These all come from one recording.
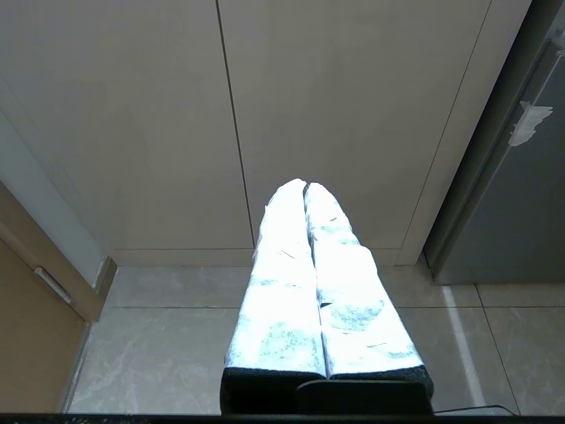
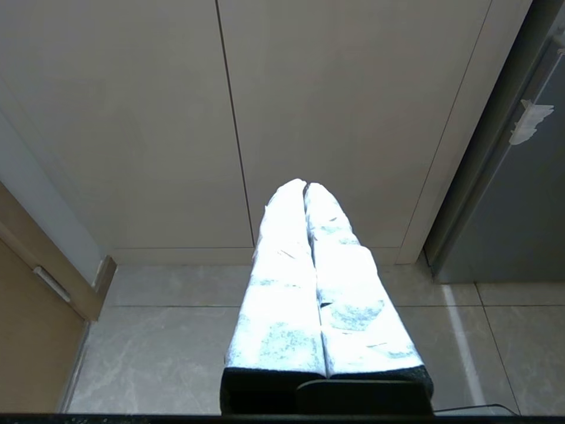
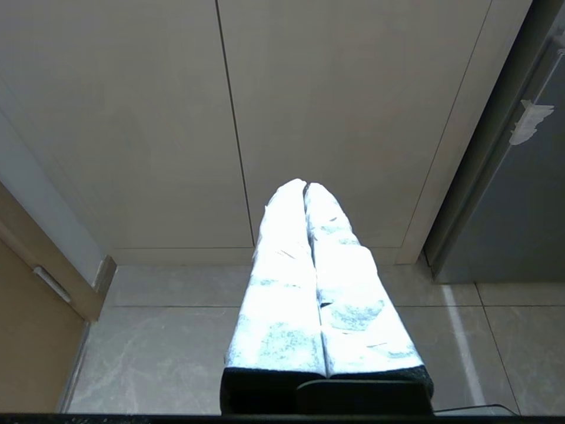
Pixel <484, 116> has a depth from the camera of 85.0 centimeters.
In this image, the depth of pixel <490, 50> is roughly 71.5 centimeters.
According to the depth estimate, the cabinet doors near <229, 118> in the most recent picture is 84.4 centimeters from the camera.
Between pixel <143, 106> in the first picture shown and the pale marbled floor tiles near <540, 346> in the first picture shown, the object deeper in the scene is the pale marbled floor tiles near <540, 346> in the first picture shown.
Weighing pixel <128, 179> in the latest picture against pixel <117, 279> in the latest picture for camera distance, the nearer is pixel <128, 179> in the latest picture.
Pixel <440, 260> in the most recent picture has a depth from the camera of 114.3 centimeters.
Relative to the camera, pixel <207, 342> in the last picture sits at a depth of 115.0 centimeters.
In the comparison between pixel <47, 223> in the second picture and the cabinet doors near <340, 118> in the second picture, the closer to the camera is the cabinet doors near <340, 118> in the second picture.
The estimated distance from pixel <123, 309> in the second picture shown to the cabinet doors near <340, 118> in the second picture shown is 92.4 centimeters.
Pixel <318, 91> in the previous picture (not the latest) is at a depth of 79.0 centimeters.
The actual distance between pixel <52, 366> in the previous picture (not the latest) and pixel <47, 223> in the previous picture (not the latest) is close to 38.6 centimeters.
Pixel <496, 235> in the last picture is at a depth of 100.8 centimeters.
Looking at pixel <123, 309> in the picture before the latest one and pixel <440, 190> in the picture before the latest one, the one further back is pixel <123, 309> in the picture before the latest one.
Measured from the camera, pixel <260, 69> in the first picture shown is 75.4 centimeters away.
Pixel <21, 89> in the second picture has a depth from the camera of 78.0 centimeters.
